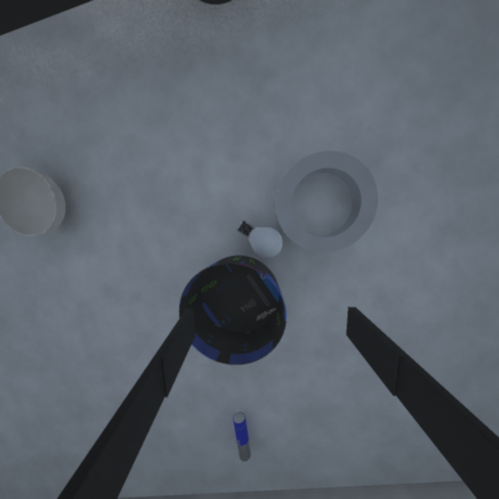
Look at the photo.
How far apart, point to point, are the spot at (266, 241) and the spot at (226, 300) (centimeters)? 10.5
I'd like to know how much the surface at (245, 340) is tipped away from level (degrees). 86
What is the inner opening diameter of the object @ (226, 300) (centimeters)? 11.4
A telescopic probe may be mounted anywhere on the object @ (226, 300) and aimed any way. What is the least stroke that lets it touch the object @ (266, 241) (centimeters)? 0.8
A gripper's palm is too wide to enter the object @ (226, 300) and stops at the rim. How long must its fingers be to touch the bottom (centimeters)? 5.8
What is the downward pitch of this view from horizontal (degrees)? 80
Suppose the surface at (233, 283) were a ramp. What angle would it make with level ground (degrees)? 0
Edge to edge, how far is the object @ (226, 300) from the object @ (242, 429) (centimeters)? 13.0
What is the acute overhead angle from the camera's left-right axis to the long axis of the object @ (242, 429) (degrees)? 82
